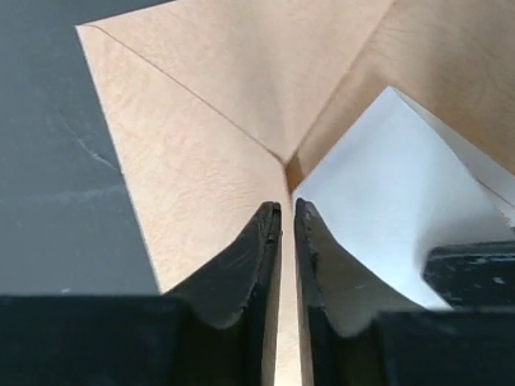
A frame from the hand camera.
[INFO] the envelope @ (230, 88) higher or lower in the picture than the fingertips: higher
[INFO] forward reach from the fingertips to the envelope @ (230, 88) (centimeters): 4.2
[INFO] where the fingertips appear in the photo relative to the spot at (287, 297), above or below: above
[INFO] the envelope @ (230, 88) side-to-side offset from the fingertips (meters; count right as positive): -0.019
